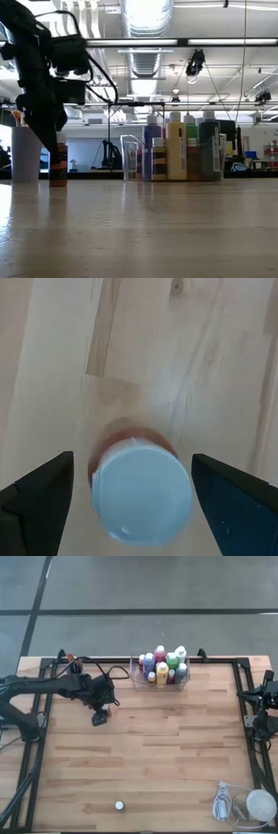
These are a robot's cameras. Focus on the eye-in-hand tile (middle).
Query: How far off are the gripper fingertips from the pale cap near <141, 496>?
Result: 0.044 m.
